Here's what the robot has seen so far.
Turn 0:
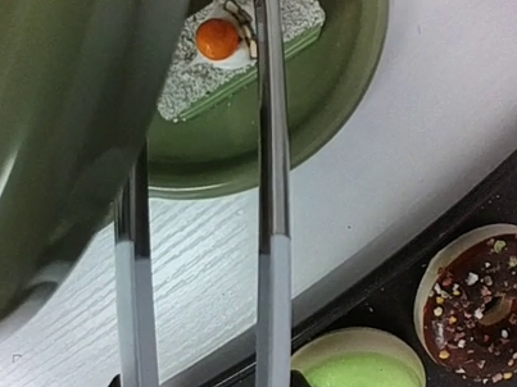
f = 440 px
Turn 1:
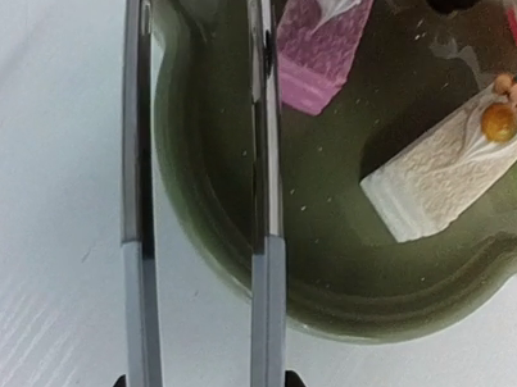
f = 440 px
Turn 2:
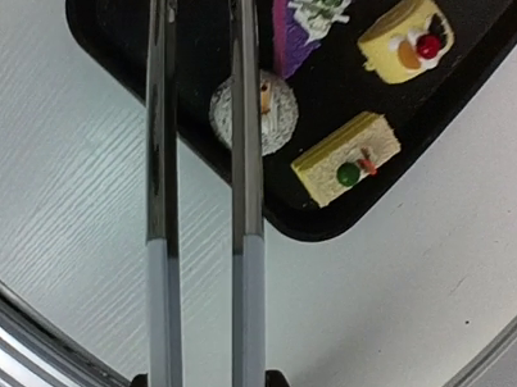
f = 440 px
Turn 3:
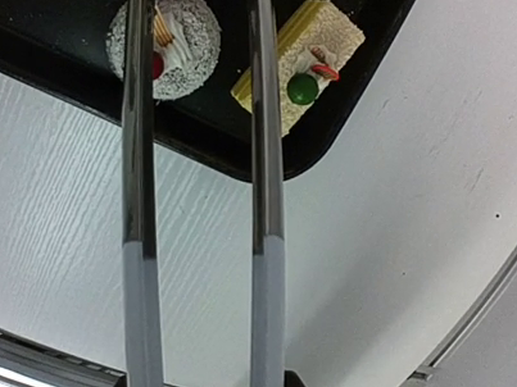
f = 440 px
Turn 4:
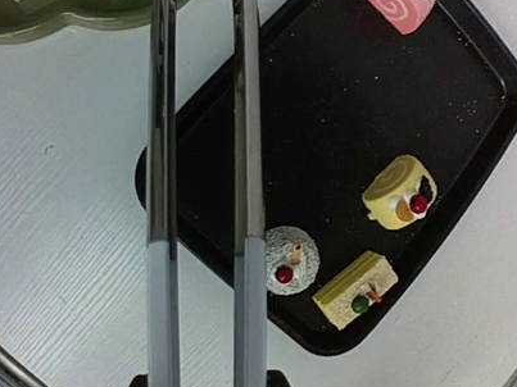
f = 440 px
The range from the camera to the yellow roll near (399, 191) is 33 cm.
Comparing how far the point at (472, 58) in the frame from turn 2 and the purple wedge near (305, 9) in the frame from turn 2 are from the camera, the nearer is the purple wedge near (305, 9) in the frame from turn 2.
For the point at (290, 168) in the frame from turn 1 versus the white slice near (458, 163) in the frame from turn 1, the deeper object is the point at (290, 168) in the frame from turn 1.
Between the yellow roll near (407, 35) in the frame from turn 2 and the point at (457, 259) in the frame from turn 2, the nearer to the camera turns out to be the yellow roll near (407, 35) in the frame from turn 2.
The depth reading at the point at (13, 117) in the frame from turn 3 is 21 cm.
